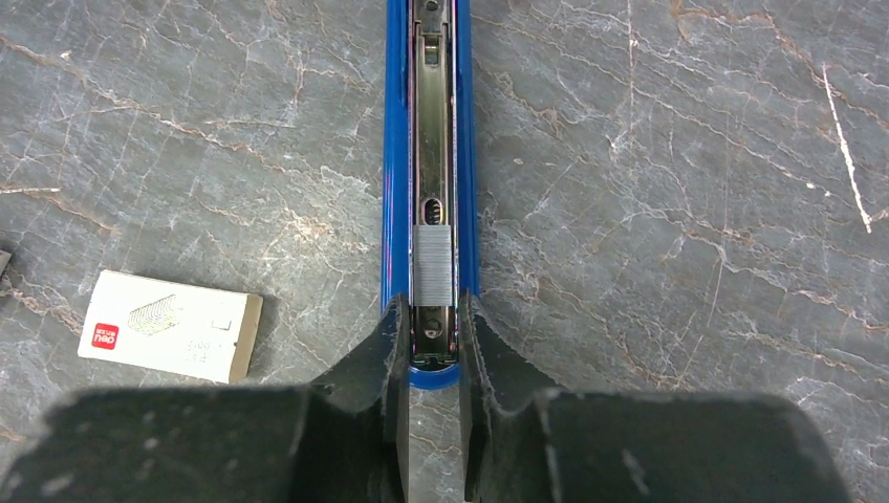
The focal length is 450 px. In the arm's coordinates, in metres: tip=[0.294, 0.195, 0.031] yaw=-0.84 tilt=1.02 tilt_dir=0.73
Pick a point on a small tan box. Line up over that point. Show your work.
Small tan box: pixel (161, 325)
Where the gripper would land: (437, 303)
Offset right in the image ≈ -0.095 m
Offset up in the image ≈ -0.007 m
Image right, in the arm's axes = (cos(yaw), sin(yaw)) = (cos(-0.84), sin(-0.84)) = (0.667, -0.745)
Image up, in the arm's axes = (-sin(yaw), cos(yaw)) = (0.745, 0.667)
Move = offset right * image right + offset up * image up = -0.095 * (0.667, -0.745) + (-0.007) * (0.745, 0.667) = (-0.069, 0.066) m
Target = tip + move = (0.294, 0.195) + (-0.069, 0.066) = (0.225, 0.261) m
Distance to move = sqrt((-0.069)^2 + 0.066^2) = 0.095 m
Lined up already (within 0.02 m)? 0.095 >= 0.02, so no
